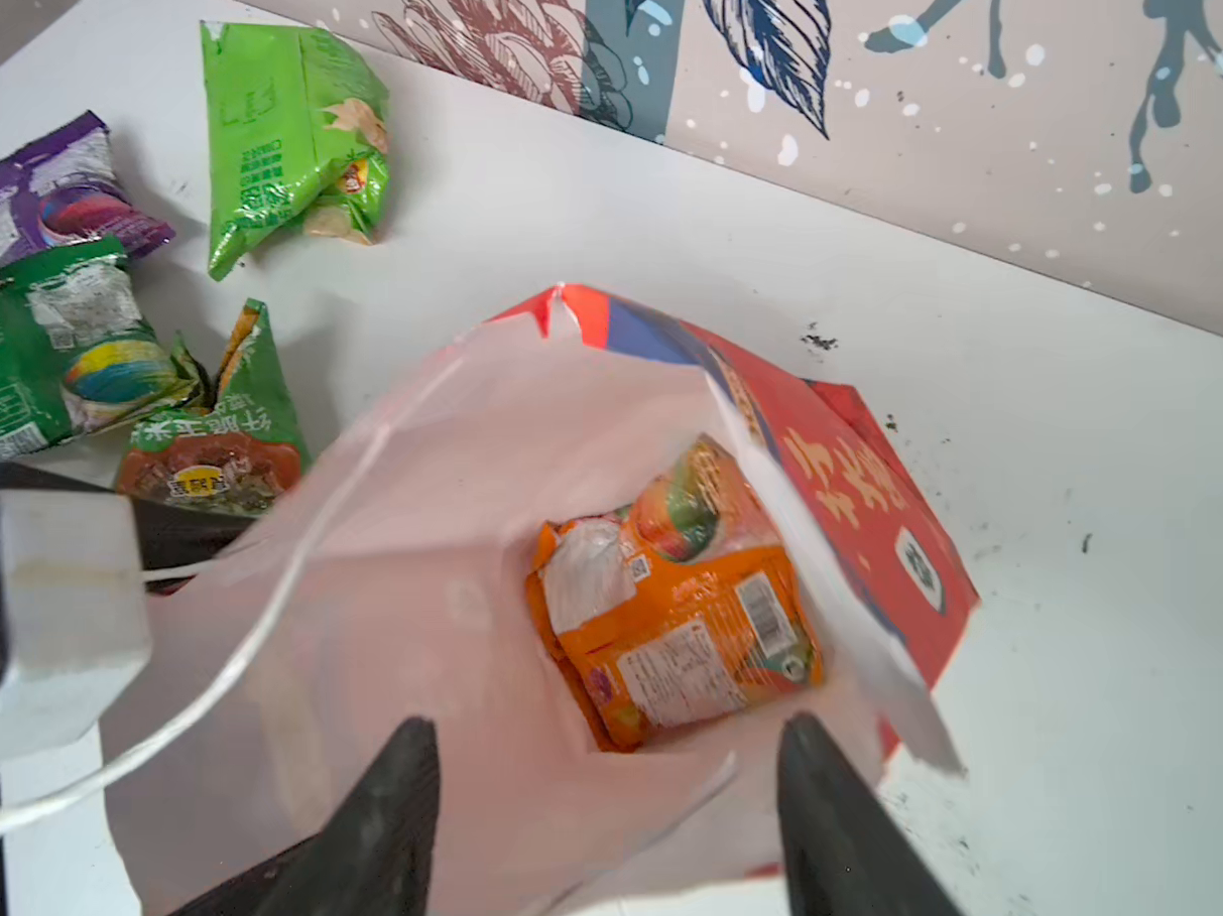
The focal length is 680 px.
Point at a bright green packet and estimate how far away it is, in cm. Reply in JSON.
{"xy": [285, 141], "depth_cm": 50.0}
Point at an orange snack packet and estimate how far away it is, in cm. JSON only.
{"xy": [684, 623], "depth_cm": 35.5}
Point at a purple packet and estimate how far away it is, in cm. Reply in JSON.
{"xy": [51, 194], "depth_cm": 49.5}
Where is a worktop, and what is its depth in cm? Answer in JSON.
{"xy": [1062, 549], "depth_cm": 47.2}
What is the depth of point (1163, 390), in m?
0.538
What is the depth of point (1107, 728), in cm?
41.9
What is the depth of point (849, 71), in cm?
53.8
